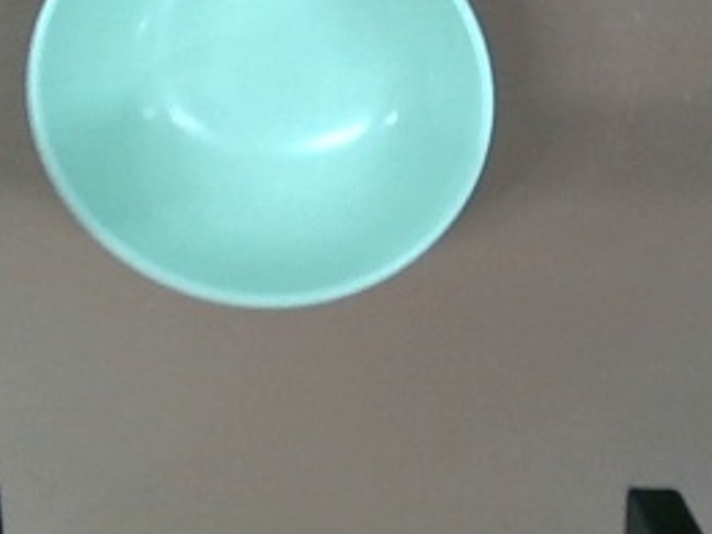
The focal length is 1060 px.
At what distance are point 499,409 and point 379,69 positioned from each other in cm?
15.8

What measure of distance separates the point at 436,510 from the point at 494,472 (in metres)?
0.031

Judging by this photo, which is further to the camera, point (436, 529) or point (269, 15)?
point (436, 529)

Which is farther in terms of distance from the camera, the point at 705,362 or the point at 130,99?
the point at 705,362

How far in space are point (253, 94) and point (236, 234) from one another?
4.7 cm

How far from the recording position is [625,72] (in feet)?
1.166

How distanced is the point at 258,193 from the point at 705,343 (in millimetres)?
184

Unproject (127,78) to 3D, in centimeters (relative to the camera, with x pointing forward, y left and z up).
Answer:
(33.8, 7.3, 6.1)

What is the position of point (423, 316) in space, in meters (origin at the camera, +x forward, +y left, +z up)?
(0.410, -0.026, -0.018)

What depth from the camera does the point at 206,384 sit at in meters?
0.429

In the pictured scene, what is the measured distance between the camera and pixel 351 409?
0.434 meters

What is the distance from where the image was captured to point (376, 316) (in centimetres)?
41.1

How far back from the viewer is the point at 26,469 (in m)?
0.454

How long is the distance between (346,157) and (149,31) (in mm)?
76

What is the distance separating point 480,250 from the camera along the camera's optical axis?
0.394 meters

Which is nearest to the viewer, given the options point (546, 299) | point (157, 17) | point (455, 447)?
point (157, 17)

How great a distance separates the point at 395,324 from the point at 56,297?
5.08 inches

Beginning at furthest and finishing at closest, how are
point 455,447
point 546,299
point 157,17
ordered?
point 455,447, point 546,299, point 157,17

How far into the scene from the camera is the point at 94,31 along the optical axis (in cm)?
31.7

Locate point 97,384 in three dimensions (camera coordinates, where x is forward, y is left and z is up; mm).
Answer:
(430, 102, -45)

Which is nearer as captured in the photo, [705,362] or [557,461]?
[705,362]

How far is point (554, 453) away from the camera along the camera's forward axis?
0.443 metres

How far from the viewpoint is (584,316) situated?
16.05 inches
